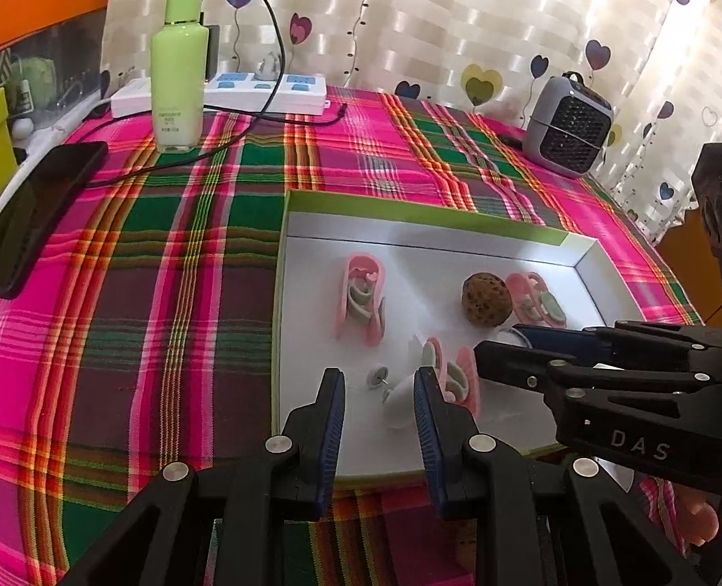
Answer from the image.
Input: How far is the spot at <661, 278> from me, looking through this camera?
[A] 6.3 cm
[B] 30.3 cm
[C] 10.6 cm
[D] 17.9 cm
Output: B
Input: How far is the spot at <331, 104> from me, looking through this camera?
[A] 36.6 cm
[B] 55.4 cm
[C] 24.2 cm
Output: A
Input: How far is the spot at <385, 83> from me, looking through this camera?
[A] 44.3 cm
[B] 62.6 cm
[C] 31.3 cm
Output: A
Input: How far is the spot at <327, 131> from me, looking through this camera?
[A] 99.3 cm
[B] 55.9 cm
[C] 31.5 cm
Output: C
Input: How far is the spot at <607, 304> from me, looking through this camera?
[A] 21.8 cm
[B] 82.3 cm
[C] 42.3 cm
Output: A
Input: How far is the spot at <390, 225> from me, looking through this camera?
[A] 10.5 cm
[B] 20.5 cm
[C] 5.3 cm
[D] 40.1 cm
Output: B
